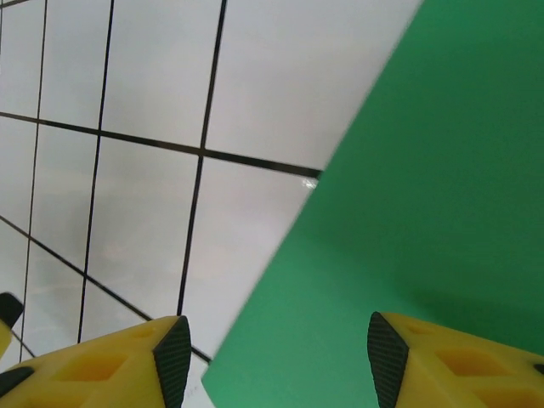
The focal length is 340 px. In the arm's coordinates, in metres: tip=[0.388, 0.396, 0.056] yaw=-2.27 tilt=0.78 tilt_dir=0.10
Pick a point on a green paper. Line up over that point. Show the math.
Green paper: pixel (420, 224)
Spot straight below the gripper: (339, 303)
Gap right in the picture ≈ 0.029 m
Gap up in the picture ≈ 0.029 m
Picture right, in the arm's axes = (cos(yaw), sin(yaw)) = (cos(-2.27), sin(-2.27)) = (-0.644, -0.765)
Picture up, in the arm's axes = (-sin(yaw), cos(yaw)) = (0.765, -0.644)
Move = gap right × picture right + gap up × picture up = 0.029 × (-0.644, -0.765) + 0.029 × (0.765, -0.644) = (0.004, -0.041) m
Target = tip + move = (0.388, 0.396) + (0.004, -0.041) = (0.392, 0.355) m
Length of the move = √(0.004² + (-0.041)²) = 0.041 m
Lined up before moving (within 0.02 m)? 0.041 ≥ 0.02, so no
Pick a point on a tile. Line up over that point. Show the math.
Tile: pixel (248, 208)
Spot straight below the gripper: (339, 303)
Gap right in the picture ≈ -0.042 m
Gap up in the picture ≈ 0.037 m
Picture right, in the arm's axes = (cos(yaw), sin(yaw)) = (cos(-2.27), sin(-2.27)) = (-0.644, -0.765)
Picture up, in the arm's axes = (-sin(yaw), cos(yaw)) = (0.765, -0.644)
Move = gap right × picture right + gap up × picture up = -0.042 × (-0.644, -0.765) + 0.037 × (0.765, -0.644) = (0.055, 0.008) m
Target = tip + move = (0.388, 0.396) + (0.055, 0.008) = (0.443, 0.404) m
Length of the move = √(0.055² + 0.008²) = 0.056 m
Lined up before moving (within 0.02 m)? 0.056 ≥ 0.02, so no
